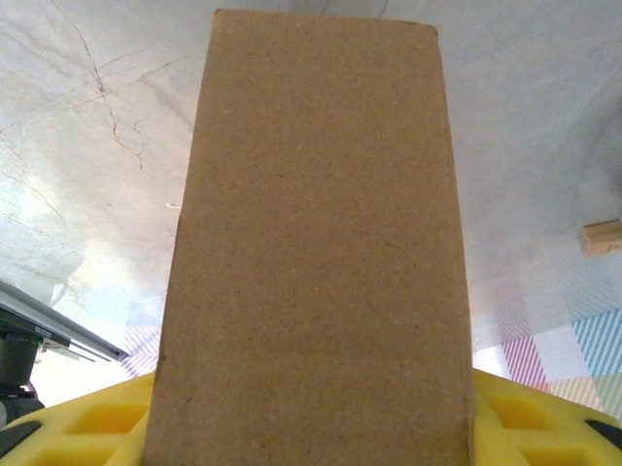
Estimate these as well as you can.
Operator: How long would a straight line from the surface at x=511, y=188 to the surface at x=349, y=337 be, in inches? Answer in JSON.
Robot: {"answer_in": 7.8}
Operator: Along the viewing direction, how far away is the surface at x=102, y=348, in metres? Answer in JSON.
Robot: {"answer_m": 0.645}
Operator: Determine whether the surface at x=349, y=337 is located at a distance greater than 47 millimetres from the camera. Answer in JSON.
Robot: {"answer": true}
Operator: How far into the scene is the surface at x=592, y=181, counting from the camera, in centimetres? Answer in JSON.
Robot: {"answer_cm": 21.5}
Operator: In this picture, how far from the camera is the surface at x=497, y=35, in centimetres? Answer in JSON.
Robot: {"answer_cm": 12.9}
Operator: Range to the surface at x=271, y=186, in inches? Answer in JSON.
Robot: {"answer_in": 2.7}
